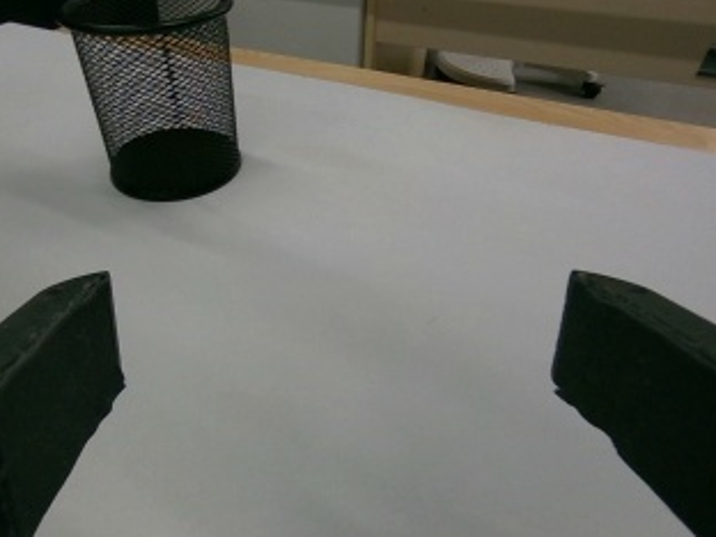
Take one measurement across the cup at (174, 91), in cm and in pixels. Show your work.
Actual size ≈ 7.6 cm
Endpoints: (91, 97), (233, 88)
Size in pixels = √((233 − 91)² + (97 − 88)²) = 142 px
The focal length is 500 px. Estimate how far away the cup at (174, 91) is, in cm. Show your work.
Distance from the camera = focal length × actual size / size in pixels = 500 × 7.6 / 142 = 26.8 cm
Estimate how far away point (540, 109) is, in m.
0.415
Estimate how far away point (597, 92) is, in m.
1.839
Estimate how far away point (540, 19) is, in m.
1.211
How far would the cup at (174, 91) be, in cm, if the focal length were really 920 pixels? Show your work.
Distance from the camera = focal length × actual size / size in pixels = 920 × 7.6 / 142 = 49.2 cm
